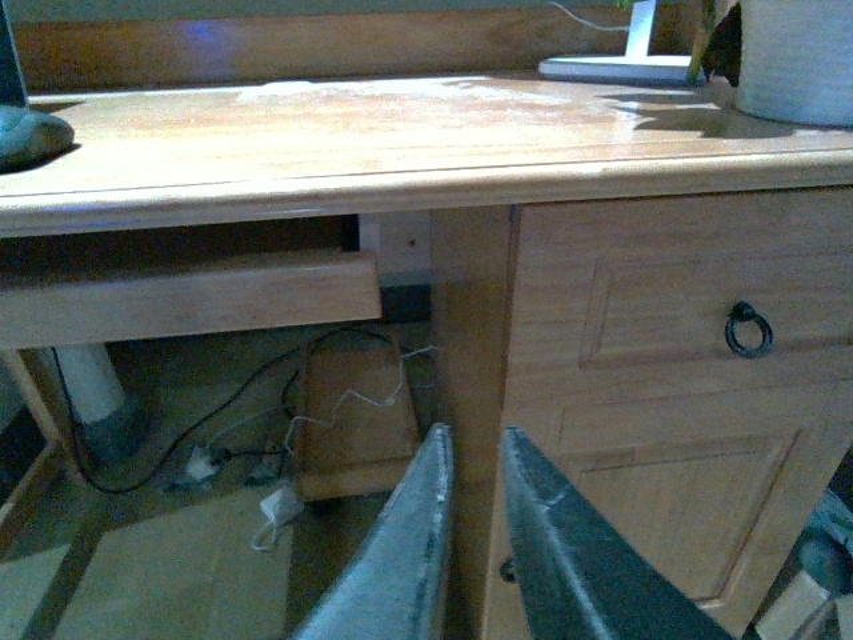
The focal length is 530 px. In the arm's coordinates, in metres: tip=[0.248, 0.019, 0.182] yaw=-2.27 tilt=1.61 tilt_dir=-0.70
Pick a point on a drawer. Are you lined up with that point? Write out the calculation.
Drawer: pixel (101, 287)
Going straight down, the gripper lands at: (468, 544)
Offset right in the image ≈ -0.229 m
Offset up in the image ≈ 0.241 m
Image right, in the arm's axes = (cos(yaw), sin(yaw)) = (cos(-2.27), sin(-2.27)) = (-0.644, -0.765)
Image up, in the arm's axes = (-sin(yaw), cos(yaw)) = (0.765, -0.644)
Move = offset right × image right + offset up × image up = -0.229 × (-0.644, -0.765) + 0.241 × (0.765, -0.644) = (0.332, 0.020) m
Target = tip + move = (0.248, 0.019) + (0.332, 0.020) = (0.580, 0.039) m
Distance to move = √(0.332² + 0.020²) = 0.333 m
Lined up (within 0.02 m)? 0.333 ≥ 0.02, so no
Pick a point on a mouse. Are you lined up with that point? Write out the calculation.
Mouse: pixel (33, 136)
Going straight down, the gripper lands at: (468, 544)
Offset right in the image ≈ -0.295 m
Offset up in the image ≈ 0.321 m
Image right, in the arm's axes = (cos(yaw), sin(yaw)) = (cos(-2.27), sin(-2.27)) = (-0.644, -0.765)
Image up, in the arm's axes = (-sin(yaw), cos(yaw)) = (0.765, -0.644)
Move = offset right × image right + offset up × image up = -0.295 × (-0.644, -0.765) + 0.321 × (0.765, -0.644) = (0.436, 0.019) m
Target = tip + move = (0.248, 0.019) + (0.436, 0.019) = (0.684, 0.038) m
Distance to move = √(0.436² + 0.019²) = 0.436 m
Lined up (within 0.02 m)? 0.436 ≥ 0.02, so no
